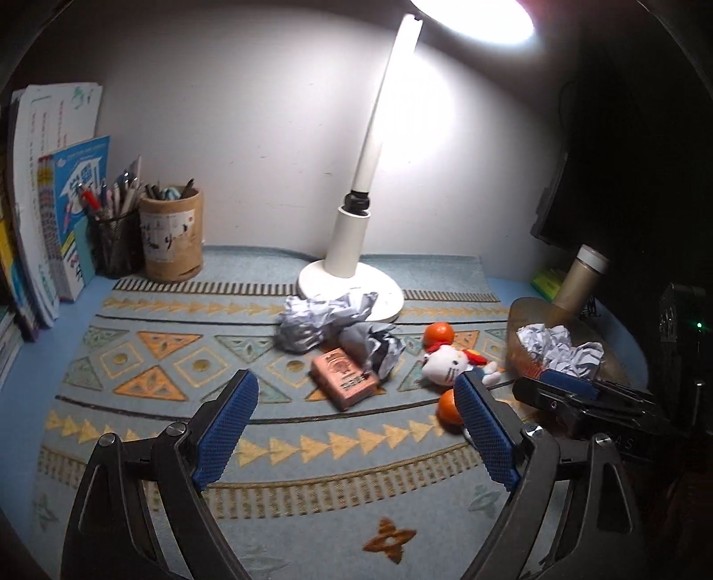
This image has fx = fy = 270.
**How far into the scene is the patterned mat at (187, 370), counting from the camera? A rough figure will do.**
23 cm.

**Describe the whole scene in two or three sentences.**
A white lamp lights a tabletop covered with a patterned cloth, where crumpled paper, a small pink box, orange round objects and a white plush toy are lying. Books and two holders full of pens stand on the left, while a container holding more crumpled paper and a bottle with a pale cap are on the right. Black gripper fingers with blue pads reach in from the bottom, and another dark gripper-like device is visible at the right.

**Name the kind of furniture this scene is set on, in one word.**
Desk

